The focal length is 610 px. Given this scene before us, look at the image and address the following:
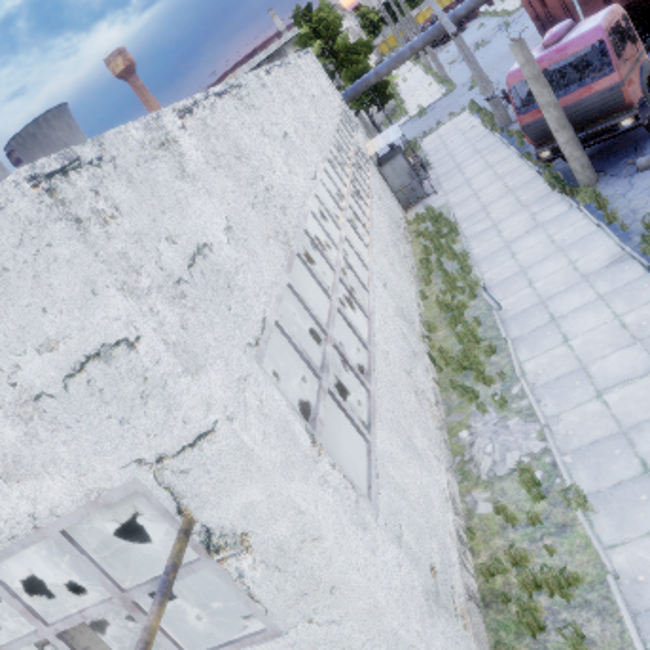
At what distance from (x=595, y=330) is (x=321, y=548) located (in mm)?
8684

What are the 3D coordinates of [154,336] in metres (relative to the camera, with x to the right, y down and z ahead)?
(-1.48, 0.09, 5.08)

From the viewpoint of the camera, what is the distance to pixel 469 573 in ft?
30.3

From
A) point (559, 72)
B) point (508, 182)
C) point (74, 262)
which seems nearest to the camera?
point (74, 262)

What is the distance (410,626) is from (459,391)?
23.1ft

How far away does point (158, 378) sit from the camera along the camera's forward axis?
5.26 m

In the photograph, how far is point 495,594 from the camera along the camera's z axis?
8990 mm

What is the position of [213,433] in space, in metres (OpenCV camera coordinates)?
(-1.05, 0.98, 5.49)

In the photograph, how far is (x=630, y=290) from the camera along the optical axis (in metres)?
13.0

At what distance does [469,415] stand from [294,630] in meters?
7.02

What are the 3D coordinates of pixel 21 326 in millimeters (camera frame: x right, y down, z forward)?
(-2702, 8, 5120)

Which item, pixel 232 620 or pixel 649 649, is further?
pixel 232 620

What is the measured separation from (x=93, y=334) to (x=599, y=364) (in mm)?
9571

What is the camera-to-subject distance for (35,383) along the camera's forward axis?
5383 mm

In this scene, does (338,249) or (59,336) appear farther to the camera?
(338,249)

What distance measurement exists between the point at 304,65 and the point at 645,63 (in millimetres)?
11357

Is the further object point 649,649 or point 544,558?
point 544,558

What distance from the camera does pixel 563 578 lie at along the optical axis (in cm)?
838

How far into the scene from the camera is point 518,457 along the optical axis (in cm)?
1077

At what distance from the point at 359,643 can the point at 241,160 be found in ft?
23.3

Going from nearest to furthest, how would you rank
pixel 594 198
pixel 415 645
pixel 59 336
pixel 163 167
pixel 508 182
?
pixel 59 336 → pixel 415 645 → pixel 163 167 → pixel 594 198 → pixel 508 182

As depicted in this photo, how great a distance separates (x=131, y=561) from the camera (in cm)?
1424

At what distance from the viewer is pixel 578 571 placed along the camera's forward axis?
8.58 meters
